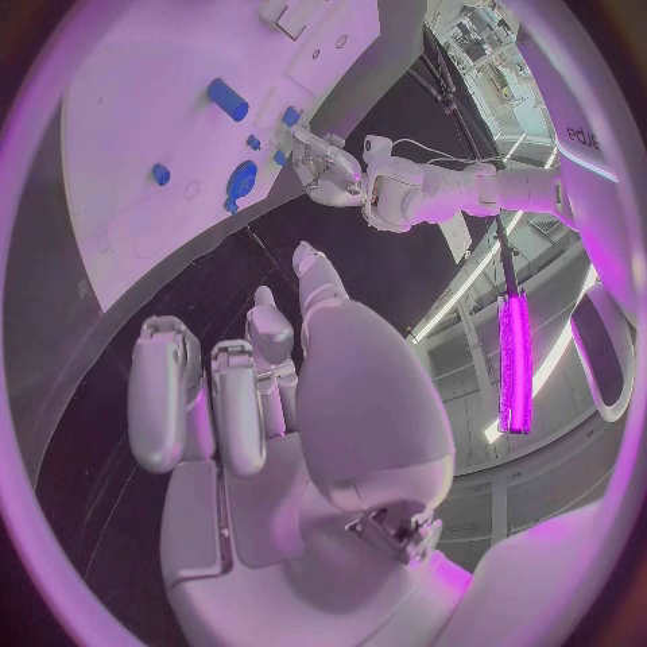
* **sensor-to-spot at x=423, y=271 distance:** 101.4 centimetres
* **Euclidean the spot at x=201, y=303–the spot at x=368, y=274:** 89.2 centimetres
* **measured depth of the spot at x=452, y=237:** 94.1 centimetres
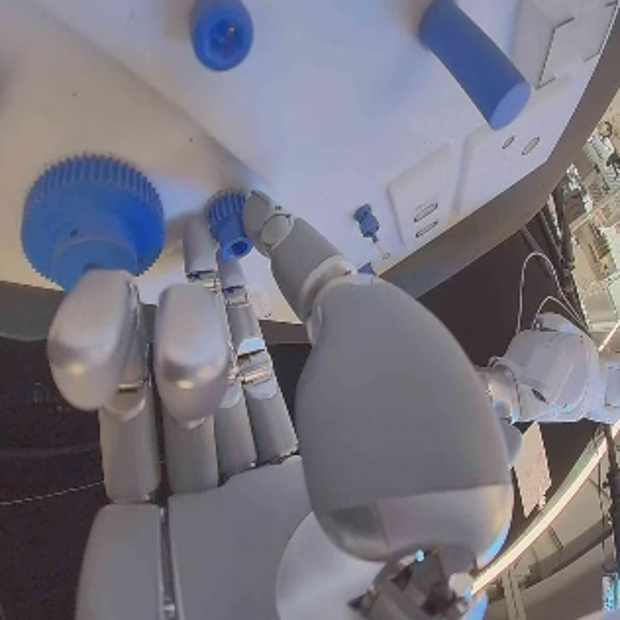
* **sensor-to-blue gear at x=93, y=218 distance:** 7.3 centimetres
* **Euclidean the spot at x=314, y=120–the spot at x=475, y=99:** 6.1 centimetres
* **measured depth of the spot at x=110, y=263:** 8.5 centimetres
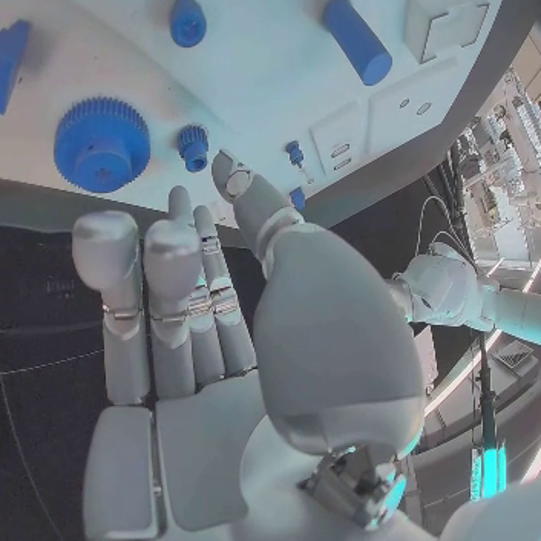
* **sensor-to-blue gear at x=101, y=143 distance:** 7.9 centimetres
* **Euclidean the spot at x=245, y=51–the blue gear at x=101, y=143:** 8.8 centimetres
* **measured depth of the spot at x=160, y=212:** 19.9 centimetres
